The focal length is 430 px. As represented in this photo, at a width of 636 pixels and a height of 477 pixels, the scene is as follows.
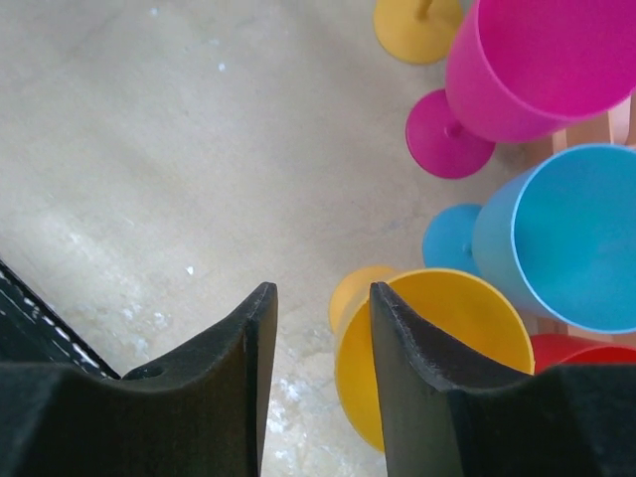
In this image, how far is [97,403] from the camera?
0.129ft

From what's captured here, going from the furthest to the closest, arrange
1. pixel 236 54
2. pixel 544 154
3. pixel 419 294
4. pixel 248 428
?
pixel 236 54
pixel 544 154
pixel 419 294
pixel 248 428

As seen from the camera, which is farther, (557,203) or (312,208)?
(312,208)

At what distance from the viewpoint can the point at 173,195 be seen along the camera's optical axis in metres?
0.34

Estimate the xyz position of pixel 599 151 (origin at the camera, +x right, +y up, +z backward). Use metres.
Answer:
(0.123, 0.038, -0.185)

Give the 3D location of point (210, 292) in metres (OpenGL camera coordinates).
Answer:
(-0.085, -0.043, -0.341)

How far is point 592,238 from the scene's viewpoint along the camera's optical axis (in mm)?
231

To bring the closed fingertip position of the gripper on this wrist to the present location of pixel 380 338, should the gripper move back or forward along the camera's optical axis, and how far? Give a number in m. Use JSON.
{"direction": "back", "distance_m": 0.033}

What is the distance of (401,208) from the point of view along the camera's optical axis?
1.137ft

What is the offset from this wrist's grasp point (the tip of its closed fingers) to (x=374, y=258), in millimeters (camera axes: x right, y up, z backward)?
(43, 1, -194)

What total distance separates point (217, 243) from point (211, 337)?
0.834 feet

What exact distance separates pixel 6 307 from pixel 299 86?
28.6cm

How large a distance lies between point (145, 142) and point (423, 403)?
13.23 inches

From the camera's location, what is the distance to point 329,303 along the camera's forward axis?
34.1 cm

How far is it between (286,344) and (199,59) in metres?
0.24

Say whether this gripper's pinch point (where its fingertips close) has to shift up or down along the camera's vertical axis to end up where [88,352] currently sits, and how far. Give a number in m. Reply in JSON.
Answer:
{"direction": "down", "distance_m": 0.071}

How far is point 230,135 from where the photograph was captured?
1.142ft

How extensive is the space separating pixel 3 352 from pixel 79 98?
0.20 meters

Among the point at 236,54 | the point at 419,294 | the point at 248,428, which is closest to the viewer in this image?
the point at 248,428

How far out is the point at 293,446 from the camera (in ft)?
1.10

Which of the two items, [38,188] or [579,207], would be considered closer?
[579,207]

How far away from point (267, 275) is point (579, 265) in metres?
0.21

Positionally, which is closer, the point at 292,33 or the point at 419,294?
the point at 419,294

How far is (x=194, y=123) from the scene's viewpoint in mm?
348

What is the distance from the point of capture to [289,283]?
1.122 feet

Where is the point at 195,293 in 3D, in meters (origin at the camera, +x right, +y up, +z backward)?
(-0.096, -0.043, -0.340)

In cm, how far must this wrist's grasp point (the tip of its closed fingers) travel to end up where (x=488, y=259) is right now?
10.3
